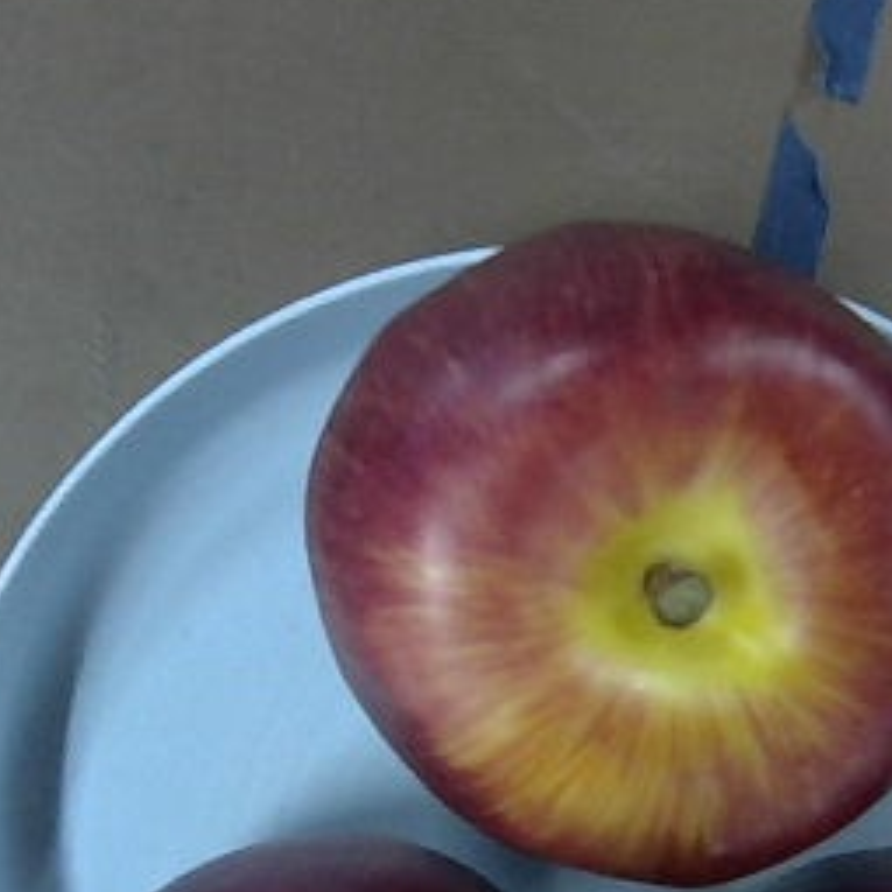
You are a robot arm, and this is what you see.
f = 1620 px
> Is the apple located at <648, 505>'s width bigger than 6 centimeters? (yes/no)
yes
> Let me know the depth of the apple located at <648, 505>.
16.8 centimeters.
